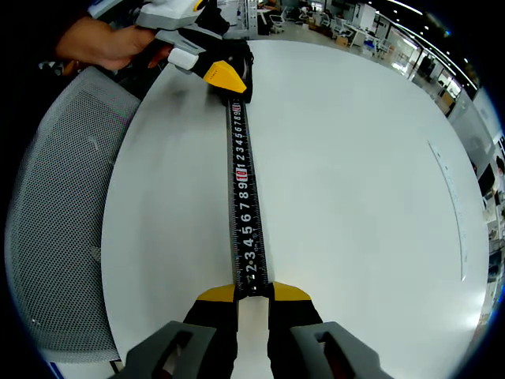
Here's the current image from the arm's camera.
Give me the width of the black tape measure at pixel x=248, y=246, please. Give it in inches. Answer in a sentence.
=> A grasp on the black tape measure at pixel x=248, y=246 requires a jaw opening of about 0.9 in.
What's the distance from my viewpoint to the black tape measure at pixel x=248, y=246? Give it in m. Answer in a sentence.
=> Measured from the camera, the black tape measure at pixel x=248, y=246 is 0.118 m away.
